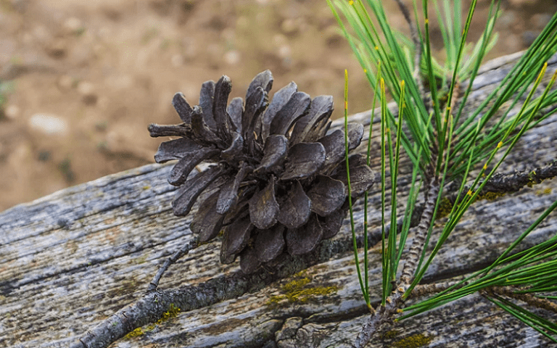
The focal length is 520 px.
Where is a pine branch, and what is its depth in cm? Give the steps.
Pixel: (420, 234)
Opposite edges: (405, 285), (436, 179)
Span in pixels = √((436 - 405)² + (285 - 179)²) = 110 px
Actual span ≈ 3.0 cm
Depth = focal length × actual span / span in pixels = 520 × 3.0 / 110 = 14.2 cm
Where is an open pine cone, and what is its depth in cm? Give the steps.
Pixel: (262, 170)
Opposite edges: (151, 125), (347, 205)
Span in pixels = √((347 - 151)² + (205 - 125)²) = 212 px
Actual span ≈ 5.9 cm
Depth = focal length × actual span / span in pixels = 520 × 5.9 / 212 = 14.5 cm
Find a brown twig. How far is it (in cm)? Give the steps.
Pixel: (170, 263)
Opposite edges: (146, 293), (195, 238)
Span in pixels = √((195 - 146)² + (293 - 238)²) = 74 px
Actual span ≈ 2.2 cm
Depth = focal length × actual span / span in pixels = 520 × 2.2 / 74 = 15.5 cm
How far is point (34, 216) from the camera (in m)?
0.186
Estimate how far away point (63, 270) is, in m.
0.170
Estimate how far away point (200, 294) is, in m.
0.158
